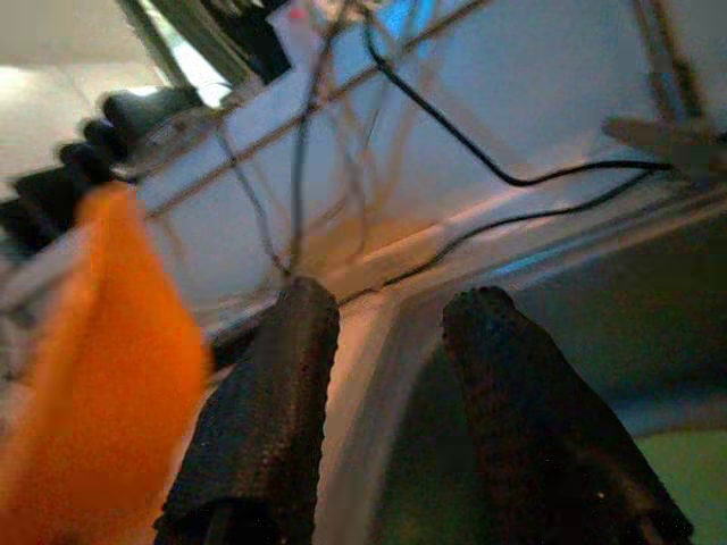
From the lens, the spot at <549, 126> is about 0.395 m away.
The spot at <624, 22> has a depth from the camera of 0.349 m.
Comparing the spot at <398, 494> with the spot at <291, 479>, the object at greater depth is the spot at <398, 494>.
The distance between the lens and the spot at <514, 240> is 0.424 m.
Between the spot at <624, 22> and the spot at <398, 494>, the distance is 0.379 m.
